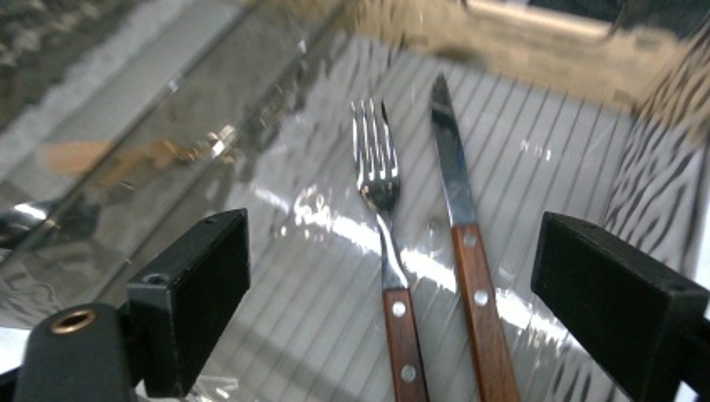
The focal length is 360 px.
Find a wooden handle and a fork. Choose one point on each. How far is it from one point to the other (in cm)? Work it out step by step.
Wooden handle: pixel (496, 384), depth ~ 15.1 cm
Fork: pixel (374, 146), depth ~ 22.1 cm
Gap across the image ~ 12.0 cm
Depth gap = 22.1 - 15.1 = 7.0 cm
Total distance = sqrt(gap across the image**2 + depth gap**2) = sqrt(12.0**2 + 7.0**2) = 13.9 cm
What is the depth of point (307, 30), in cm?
26.8
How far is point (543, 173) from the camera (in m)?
0.202
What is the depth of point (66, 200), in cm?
22.9
